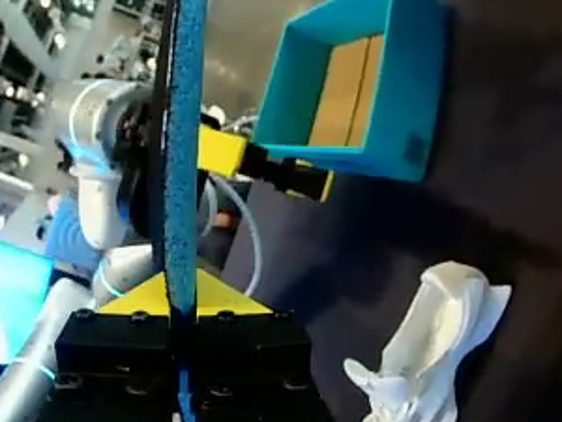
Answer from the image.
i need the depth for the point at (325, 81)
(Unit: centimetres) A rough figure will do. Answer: Looks like 89 centimetres.
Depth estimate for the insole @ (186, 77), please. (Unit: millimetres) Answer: Somewhere near 78 millimetres.
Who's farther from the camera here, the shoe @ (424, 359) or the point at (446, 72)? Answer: The point at (446, 72) is farther.
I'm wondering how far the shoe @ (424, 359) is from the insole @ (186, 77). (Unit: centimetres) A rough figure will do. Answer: Just about 49 centimetres.
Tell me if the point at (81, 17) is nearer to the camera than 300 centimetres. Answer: No.
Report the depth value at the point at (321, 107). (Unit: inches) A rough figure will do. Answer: Maybe 35 inches.
